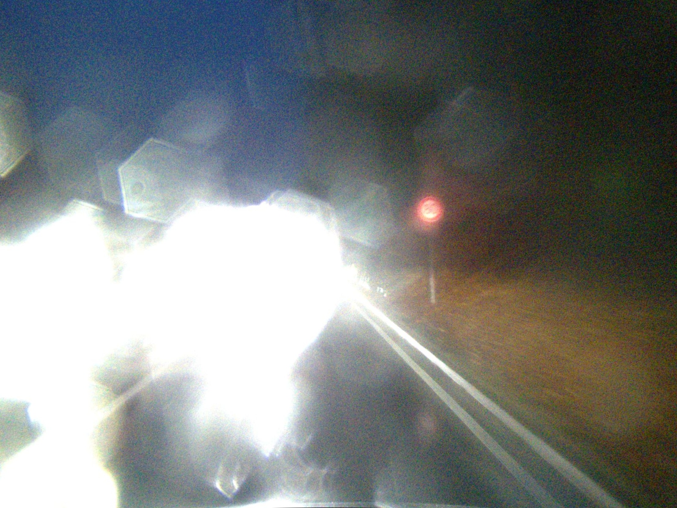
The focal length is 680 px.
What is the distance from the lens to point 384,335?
43.2 ft

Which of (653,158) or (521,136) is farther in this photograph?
(521,136)

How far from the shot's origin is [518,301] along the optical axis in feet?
41.3

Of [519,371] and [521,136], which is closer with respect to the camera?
[519,371]

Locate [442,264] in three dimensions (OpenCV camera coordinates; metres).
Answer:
(3.25, 0.31, 21.39)

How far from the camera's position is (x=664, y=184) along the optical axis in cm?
1193

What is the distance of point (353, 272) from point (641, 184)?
2239 cm

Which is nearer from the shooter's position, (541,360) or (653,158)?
(541,360)

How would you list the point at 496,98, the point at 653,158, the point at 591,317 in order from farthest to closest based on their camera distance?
the point at 496,98
the point at 653,158
the point at 591,317

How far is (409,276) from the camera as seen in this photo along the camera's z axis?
70.9ft

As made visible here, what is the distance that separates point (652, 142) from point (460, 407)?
35.0ft

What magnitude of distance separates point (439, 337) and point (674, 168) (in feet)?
16.4

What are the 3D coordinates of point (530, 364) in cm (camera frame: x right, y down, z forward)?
(240, 132, 860)

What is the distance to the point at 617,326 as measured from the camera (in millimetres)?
8501

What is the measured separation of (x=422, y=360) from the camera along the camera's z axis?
9630 millimetres

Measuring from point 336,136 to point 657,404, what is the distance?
97.6ft

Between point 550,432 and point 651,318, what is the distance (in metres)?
2.96

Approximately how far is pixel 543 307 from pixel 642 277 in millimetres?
2260

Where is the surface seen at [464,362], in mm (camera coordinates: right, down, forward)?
(1664, 1366, 9079)

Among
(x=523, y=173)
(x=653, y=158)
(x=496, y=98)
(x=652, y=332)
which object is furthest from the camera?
(x=496, y=98)

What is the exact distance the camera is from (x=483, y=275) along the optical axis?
1703 cm

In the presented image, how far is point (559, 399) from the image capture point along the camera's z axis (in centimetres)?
701

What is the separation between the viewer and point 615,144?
1643cm
